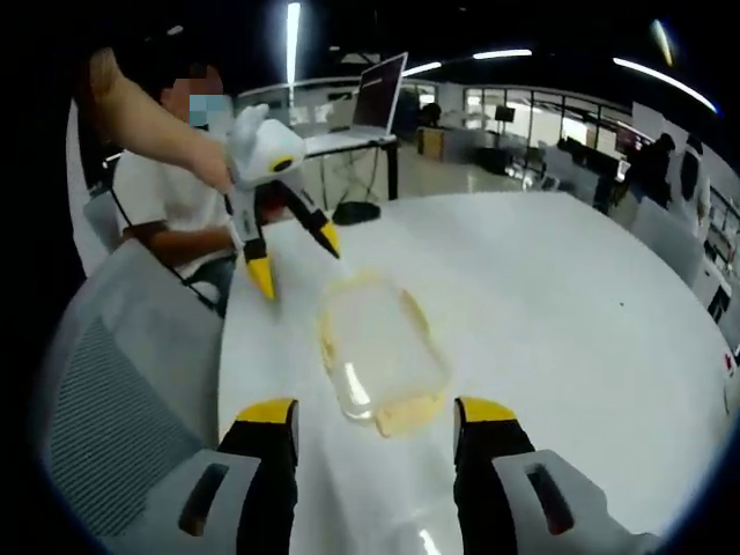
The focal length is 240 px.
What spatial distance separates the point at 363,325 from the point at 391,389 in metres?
0.085

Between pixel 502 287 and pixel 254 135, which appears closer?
pixel 254 135

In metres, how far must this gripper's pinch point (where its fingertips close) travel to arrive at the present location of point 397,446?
0.087

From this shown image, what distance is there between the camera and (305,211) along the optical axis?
28.2cm

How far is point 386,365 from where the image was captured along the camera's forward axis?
0.231 m

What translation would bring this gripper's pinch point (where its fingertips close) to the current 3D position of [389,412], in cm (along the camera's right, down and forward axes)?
(0.1, 5.4, 6.3)

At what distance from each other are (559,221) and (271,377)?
2.420ft

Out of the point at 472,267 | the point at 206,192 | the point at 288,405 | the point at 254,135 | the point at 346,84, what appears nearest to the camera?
the point at 288,405

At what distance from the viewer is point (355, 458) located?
0.161m

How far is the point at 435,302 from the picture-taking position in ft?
0.980

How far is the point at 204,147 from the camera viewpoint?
0.207m

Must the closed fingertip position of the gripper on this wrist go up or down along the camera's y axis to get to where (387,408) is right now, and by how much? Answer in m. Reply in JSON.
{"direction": "down", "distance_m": 0.052}

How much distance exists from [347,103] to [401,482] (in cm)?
509.8

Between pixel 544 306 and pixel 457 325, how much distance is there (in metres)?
0.141

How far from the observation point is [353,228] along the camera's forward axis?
0.463 metres

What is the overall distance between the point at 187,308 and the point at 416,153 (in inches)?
197.65

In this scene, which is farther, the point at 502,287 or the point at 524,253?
the point at 524,253

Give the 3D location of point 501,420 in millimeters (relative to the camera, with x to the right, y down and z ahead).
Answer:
(49, 53, 76)

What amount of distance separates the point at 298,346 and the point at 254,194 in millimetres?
176

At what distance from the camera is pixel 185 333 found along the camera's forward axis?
217mm

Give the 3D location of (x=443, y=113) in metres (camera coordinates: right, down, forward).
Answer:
(1.305, -3.255, 3.682)

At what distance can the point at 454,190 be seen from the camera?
2850 millimetres

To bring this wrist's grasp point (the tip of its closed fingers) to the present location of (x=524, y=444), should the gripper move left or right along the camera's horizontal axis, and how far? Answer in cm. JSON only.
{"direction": "right", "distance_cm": 3.9}

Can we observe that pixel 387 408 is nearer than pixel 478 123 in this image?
Yes

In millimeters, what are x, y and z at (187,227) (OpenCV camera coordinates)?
(-528, -165, 531)

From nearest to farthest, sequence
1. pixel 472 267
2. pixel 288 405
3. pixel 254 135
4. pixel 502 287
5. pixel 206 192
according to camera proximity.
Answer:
pixel 288 405 → pixel 254 135 → pixel 502 287 → pixel 472 267 → pixel 206 192

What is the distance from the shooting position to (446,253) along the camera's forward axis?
1.263 feet
